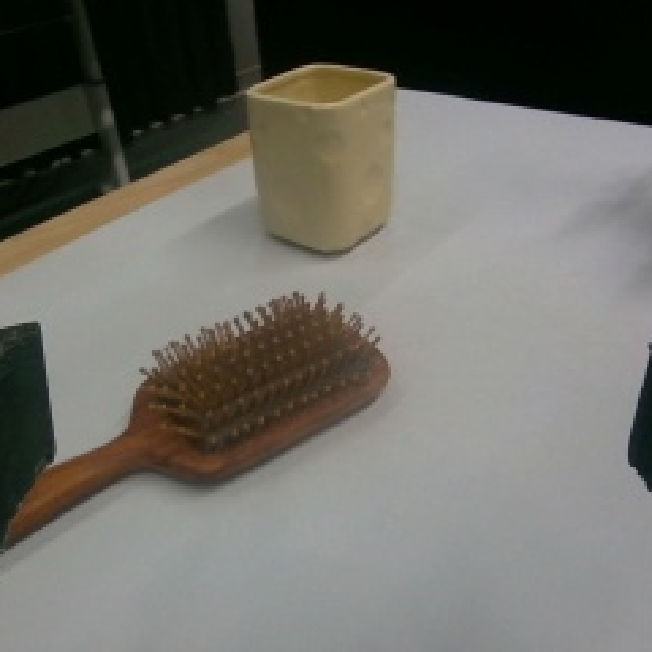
A grasp on the cup requires a jaw opening of about 3.9 in.
From the camera's viewpoint, the closer of the cup and the brush is the brush.
Tip to tip, the cup measures about 5.5 in.
